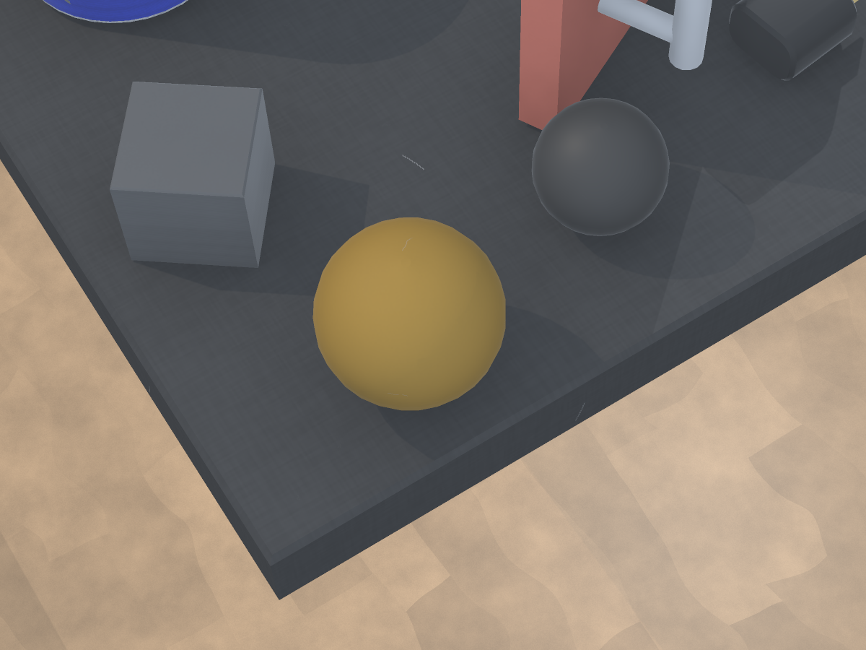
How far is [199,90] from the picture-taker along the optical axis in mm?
579

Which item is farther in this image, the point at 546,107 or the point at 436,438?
the point at 546,107

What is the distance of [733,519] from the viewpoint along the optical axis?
1520 mm

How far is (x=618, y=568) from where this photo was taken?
150.1 cm

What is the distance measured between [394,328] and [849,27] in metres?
0.205

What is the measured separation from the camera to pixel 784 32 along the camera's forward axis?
0.611 m

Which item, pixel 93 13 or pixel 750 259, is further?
pixel 93 13

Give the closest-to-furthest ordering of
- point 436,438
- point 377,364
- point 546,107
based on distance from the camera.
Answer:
point 377,364 → point 436,438 → point 546,107

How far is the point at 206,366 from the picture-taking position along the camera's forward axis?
577 millimetres

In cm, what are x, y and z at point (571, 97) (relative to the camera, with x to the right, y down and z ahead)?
(4.5, -7.4, 61.0)

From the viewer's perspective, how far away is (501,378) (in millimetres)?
572

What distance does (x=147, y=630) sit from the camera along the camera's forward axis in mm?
1485

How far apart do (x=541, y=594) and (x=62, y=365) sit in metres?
0.458

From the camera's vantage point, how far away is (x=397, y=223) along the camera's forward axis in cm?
54.1

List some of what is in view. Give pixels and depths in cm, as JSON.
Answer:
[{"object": "block", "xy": [194, 174], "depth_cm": 56.3}]

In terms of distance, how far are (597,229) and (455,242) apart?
60 mm

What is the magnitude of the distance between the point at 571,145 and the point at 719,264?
0.212 feet

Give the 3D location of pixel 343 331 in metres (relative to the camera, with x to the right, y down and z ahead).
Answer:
(-0.025, 0.002, 0.530)
